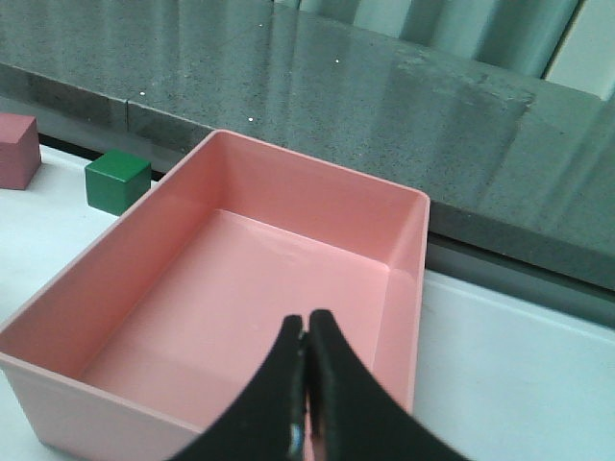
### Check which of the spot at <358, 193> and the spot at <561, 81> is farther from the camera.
the spot at <561, 81>

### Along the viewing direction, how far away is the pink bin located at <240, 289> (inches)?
18.2 inches

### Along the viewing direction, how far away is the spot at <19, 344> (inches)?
11.2 inches

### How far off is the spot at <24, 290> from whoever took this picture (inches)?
16.3 inches

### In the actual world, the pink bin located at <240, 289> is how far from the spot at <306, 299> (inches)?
2.6 inches

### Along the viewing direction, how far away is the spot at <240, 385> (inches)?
15.0 inches

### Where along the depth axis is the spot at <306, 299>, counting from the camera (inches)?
18.6 inches

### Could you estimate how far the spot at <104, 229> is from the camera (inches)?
19.5 inches

